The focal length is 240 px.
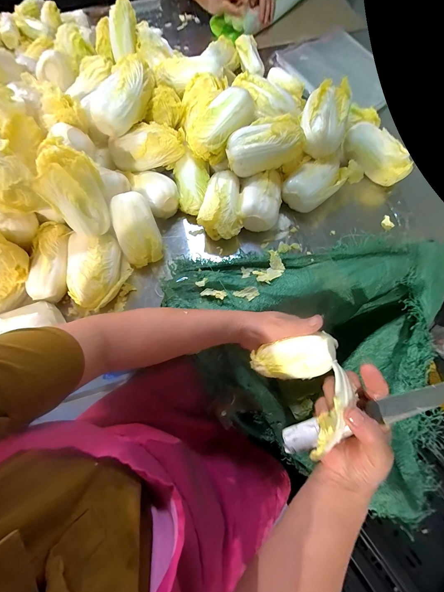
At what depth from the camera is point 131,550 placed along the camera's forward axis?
0.183 m

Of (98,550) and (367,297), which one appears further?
(367,297)

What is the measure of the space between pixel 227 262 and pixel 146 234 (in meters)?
0.147

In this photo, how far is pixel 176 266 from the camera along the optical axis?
17.45 inches

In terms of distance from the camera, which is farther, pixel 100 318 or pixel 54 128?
pixel 54 128

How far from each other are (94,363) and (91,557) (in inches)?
6.97

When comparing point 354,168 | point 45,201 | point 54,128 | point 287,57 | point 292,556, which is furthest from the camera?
point 287,57

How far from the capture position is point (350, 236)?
1.420 ft

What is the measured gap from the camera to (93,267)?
38.3 centimetres

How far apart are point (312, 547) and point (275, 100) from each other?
64.1cm

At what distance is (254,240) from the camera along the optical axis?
457 mm

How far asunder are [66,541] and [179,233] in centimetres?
42.4

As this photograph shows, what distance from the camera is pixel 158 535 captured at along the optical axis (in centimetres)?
22.3

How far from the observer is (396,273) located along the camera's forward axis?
403 millimetres

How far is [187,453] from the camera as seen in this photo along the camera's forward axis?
435mm

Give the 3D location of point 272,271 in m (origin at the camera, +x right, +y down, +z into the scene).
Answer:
(0.089, -0.042, 0.418)

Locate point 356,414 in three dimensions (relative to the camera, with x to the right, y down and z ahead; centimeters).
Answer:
(12.9, 11.4, 23.0)

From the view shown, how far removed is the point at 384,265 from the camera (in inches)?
16.11

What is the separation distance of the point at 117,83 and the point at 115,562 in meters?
0.574

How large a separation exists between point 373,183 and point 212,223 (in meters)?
0.355

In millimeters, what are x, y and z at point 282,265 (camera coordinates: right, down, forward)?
(106, -53, 414)

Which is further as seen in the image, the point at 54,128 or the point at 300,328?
the point at 54,128

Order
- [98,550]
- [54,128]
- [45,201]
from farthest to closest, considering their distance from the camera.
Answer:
[54,128] > [45,201] > [98,550]
